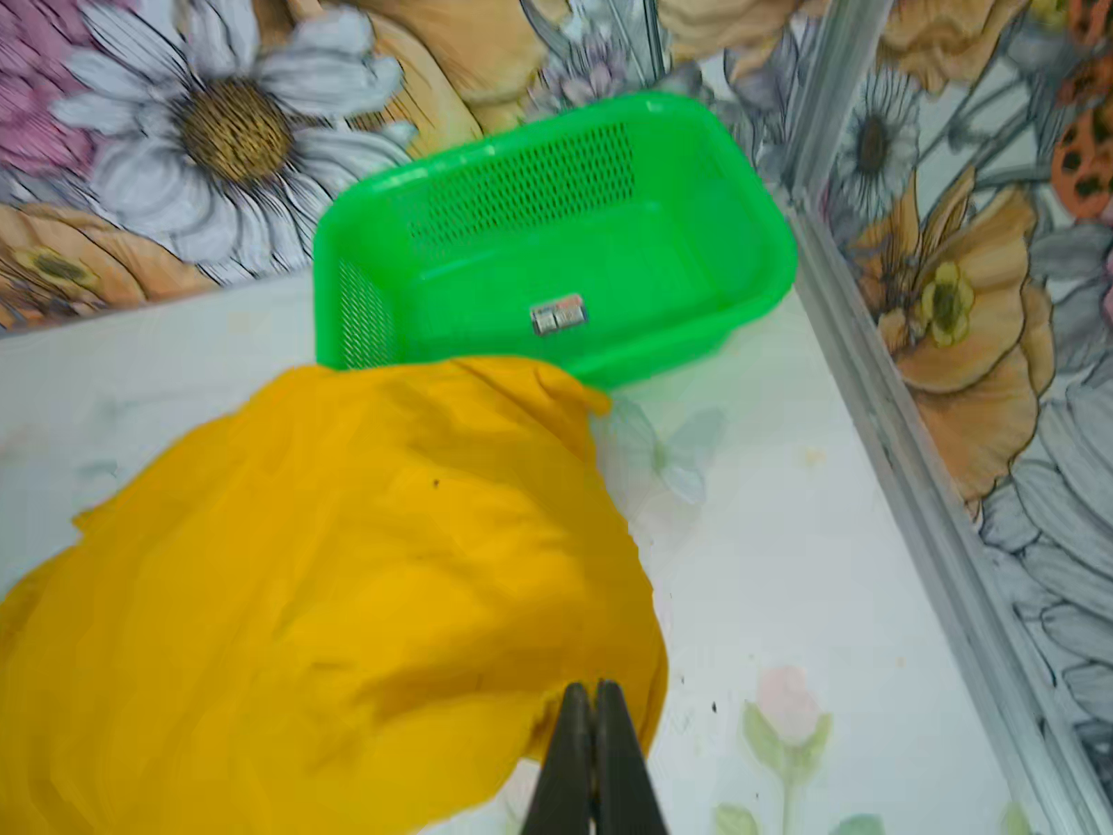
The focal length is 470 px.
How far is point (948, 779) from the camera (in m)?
0.29
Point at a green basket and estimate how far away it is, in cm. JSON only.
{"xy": [585, 241], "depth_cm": 49.7}
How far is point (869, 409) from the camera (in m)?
0.42
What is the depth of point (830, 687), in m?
0.32
